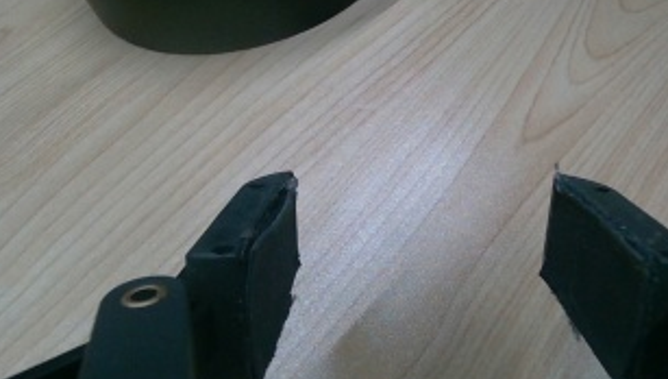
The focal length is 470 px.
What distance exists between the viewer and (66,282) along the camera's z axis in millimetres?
147

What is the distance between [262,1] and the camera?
0.580 feet

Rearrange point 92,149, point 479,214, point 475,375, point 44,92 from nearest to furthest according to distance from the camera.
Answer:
1. point 475,375
2. point 479,214
3. point 92,149
4. point 44,92

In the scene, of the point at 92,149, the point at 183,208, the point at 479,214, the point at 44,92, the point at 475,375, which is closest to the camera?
the point at 475,375

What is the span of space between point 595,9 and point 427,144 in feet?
0.30

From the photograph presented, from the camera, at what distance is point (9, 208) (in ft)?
0.55

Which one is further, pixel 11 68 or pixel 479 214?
pixel 11 68

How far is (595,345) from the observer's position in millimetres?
78

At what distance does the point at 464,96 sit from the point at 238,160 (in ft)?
0.26

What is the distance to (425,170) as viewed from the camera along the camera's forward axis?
146mm

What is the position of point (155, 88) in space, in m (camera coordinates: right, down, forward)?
(-0.069, -0.039, 0.189)

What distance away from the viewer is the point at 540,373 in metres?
0.11

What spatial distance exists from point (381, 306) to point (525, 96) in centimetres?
8.6

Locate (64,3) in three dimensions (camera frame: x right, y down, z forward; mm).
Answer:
(-127, -88, 233)

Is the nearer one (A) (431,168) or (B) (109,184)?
(A) (431,168)

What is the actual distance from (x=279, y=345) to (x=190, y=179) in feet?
0.21

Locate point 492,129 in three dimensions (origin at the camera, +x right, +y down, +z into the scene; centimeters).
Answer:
(5.2, -2.0, 15.0)

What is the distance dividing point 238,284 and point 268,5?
0.14 metres

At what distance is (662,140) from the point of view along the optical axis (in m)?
0.14

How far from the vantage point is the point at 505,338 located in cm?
11.5

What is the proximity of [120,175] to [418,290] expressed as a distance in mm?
108

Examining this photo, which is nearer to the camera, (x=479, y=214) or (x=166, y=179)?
(x=479, y=214)

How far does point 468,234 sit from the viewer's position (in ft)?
0.43
